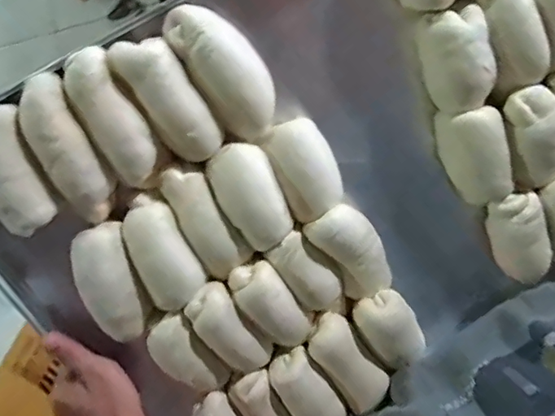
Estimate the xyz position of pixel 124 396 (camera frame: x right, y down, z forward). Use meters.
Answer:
(-0.137, 0.167, 0.478)

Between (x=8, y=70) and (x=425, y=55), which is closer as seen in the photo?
(x=425, y=55)

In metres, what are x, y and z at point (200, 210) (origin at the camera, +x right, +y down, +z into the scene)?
(-0.068, 0.000, 0.447)

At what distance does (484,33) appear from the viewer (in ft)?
1.340

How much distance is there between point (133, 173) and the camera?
420 mm

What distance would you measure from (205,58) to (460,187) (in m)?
0.283

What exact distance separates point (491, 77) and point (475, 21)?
52 millimetres

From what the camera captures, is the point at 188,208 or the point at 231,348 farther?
the point at 231,348

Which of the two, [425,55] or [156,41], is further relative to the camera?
[425,55]

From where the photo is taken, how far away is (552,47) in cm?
42.9

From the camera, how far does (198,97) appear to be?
0.404 m

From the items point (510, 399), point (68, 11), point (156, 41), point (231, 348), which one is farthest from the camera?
point (68, 11)

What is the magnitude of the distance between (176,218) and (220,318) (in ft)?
0.329

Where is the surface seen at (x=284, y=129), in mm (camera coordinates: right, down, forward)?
(6, -71, 436)

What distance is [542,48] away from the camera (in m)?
0.431

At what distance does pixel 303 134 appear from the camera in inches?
17.51

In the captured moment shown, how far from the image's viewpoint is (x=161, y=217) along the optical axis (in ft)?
1.462

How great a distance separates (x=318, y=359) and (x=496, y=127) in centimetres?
28.3

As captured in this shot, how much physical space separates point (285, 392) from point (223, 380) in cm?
6.3

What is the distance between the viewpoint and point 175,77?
0.392 meters

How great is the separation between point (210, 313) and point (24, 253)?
0.185m

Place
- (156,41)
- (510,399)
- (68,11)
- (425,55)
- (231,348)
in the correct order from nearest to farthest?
(510,399), (156,41), (425,55), (231,348), (68,11)

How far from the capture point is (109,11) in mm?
1715
